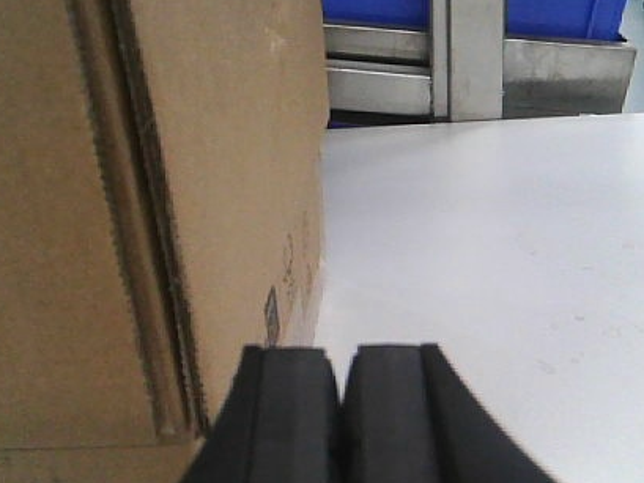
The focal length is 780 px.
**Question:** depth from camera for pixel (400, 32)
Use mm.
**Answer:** Somewhere near 719 millimetres.

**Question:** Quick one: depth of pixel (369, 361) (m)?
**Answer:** It's 0.103 metres away.

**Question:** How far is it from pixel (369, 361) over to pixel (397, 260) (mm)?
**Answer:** Somewhere around 414 millimetres.

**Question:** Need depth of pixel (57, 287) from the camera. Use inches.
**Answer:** The camera is 6.9 inches from pixel (57, 287).

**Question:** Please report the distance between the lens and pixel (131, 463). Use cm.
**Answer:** Depth: 20.4 centimetres.

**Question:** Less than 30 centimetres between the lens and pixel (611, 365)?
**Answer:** No

